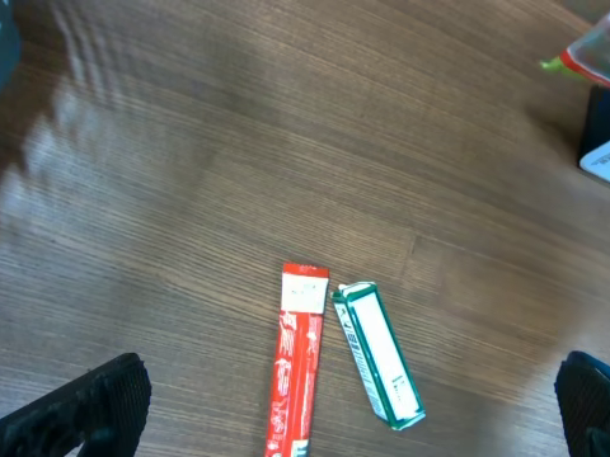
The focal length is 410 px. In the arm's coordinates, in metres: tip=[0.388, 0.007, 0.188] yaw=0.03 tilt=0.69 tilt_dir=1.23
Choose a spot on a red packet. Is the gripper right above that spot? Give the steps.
Red packet: at (305, 279)
Going straight down, the gripper lands at: (270, 326)
Gap right in the image ≈ 0.023 m
Gap up in the image ≈ 0.032 m
Image right, in the arm's axes = (cos(yaw), sin(yaw)) = (cos(0.03), sin(0.03)) = (1.000, 0.030)
Image up, in the arm's axes = (-sin(yaw), cos(yaw)) = (-0.030, 1.000)
Move = gap right × image right + gap up × image up = 0.023 × (1.000, 0.030) + 0.032 × (-0.030, 1.000) = (0.022, 0.033) m
Target = tip + move = (0.388, 0.007) + (0.022, 0.033) = (0.410, 0.040) m
Length of the move = √(0.022² + 0.033²) = 0.040 m
Lined up (within 0.02 m)? 0.040 ≥ 0.02, so no
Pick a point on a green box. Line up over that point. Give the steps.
Green box: at (393, 392)
Going straight down, the gripper lands at: (270, 326)
Gap right in the image ≈ 0.078 m
Gap up in the image ≈ -0.041 m
Image right, in the arm's axes = (cos(yaw), sin(yaw)) = (cos(0.03), sin(0.03)) = (1.000, 0.030)
Image up, in the arm's axes = (-sin(yaw), cos(yaw)) = (-0.030, 1.000)
Move = gap right × image right + gap up × image up = 0.078 × (1.000, 0.030) + (-0.041) × (-0.030, 1.000) = (0.079, -0.039) m
Target = tip + move = (0.388, 0.007) + (0.079, -0.039) = (0.467, -0.032) m
Length of the move = √(0.079² + (-0.039)²) = 0.088 m
Already lined up (within 0.02 m)? 0.088 ≥ 0.02, so no
